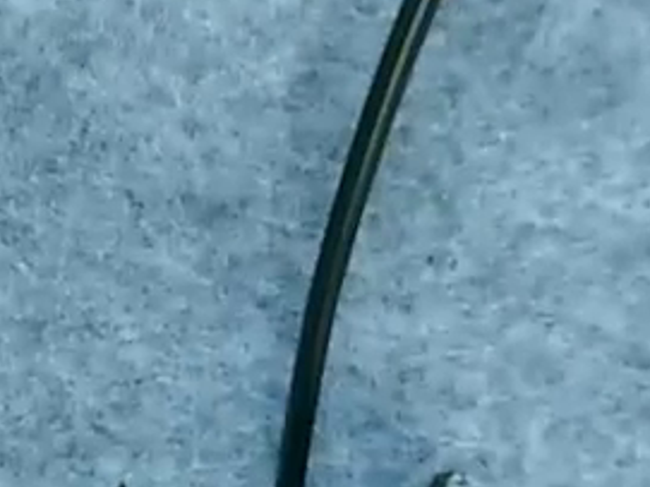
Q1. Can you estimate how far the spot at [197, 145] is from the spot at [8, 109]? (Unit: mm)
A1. About 23 millimetres, straight-line.

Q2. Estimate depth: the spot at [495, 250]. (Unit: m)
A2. I'd say 0.118 metres.

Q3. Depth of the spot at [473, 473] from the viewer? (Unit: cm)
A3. Roughly 12.1 centimetres.

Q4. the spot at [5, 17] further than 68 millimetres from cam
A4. yep

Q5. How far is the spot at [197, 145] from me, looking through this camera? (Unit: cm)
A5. It's 12.1 centimetres away.

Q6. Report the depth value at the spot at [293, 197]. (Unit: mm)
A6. I'd estimate 120 millimetres.

